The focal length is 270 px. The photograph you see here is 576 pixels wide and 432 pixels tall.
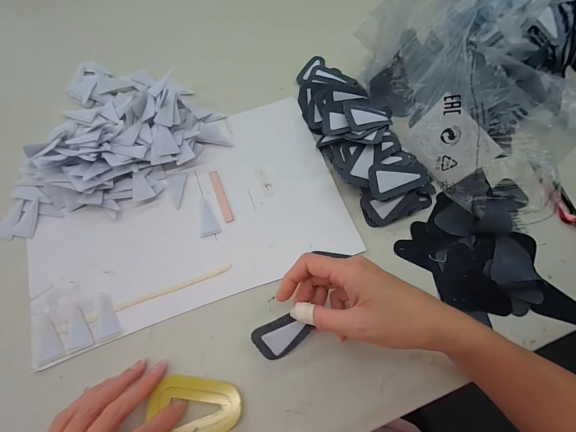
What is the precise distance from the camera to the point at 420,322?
0.693 ft

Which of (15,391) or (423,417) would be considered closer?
(15,391)

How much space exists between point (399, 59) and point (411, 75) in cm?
4.4

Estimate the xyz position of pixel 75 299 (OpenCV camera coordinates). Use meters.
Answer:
(-0.230, 0.090, 0.294)

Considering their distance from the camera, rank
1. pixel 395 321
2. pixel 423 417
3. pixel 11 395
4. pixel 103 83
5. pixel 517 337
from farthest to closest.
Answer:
pixel 423 417, pixel 103 83, pixel 517 337, pixel 11 395, pixel 395 321

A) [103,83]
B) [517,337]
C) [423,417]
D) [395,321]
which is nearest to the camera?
[395,321]

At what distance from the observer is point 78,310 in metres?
0.290

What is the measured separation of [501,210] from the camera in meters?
0.311

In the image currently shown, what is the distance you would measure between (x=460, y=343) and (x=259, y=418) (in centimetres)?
19.8

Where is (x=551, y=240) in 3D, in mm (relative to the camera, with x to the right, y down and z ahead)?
(326, 30, 336)

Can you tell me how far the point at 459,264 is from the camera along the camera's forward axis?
0.312 meters

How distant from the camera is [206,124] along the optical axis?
0.369 meters

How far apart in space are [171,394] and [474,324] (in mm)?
283

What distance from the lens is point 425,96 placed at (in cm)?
33.5

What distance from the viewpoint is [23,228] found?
31.9cm

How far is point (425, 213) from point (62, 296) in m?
0.432

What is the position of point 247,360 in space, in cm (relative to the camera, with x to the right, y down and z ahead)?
(-4.2, 15.1, 28.5)

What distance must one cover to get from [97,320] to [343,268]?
26.2cm

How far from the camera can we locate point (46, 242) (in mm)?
314

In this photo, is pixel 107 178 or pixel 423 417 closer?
pixel 107 178

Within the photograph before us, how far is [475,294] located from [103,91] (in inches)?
21.40

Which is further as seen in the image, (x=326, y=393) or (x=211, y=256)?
(x=211, y=256)

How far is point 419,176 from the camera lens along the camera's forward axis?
0.314 meters
